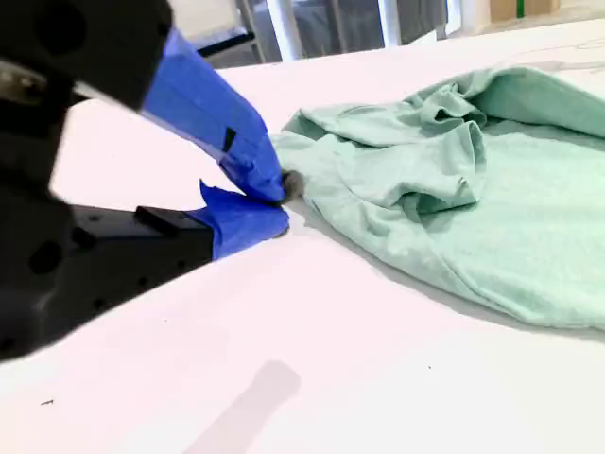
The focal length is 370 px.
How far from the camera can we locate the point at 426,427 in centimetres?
12.2

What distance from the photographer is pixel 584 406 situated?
0.116 m

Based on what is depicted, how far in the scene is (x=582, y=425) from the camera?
0.367 ft

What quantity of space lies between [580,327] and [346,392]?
91 mm

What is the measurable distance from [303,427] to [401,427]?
3.4 centimetres

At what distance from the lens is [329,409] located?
13.6 cm

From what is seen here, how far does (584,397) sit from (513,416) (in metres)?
0.023

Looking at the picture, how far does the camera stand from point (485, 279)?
165 mm

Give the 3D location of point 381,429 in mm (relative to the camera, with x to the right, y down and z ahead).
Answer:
(26, 67, 125)

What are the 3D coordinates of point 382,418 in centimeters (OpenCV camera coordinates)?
(2.7, 6.5, 12.8)

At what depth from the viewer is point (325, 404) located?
0.138 metres

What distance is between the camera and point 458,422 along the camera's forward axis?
121mm

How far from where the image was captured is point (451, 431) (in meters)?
0.120

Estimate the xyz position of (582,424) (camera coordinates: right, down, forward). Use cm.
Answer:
(8.4, 5.8, 11.2)

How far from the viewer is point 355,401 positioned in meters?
0.136
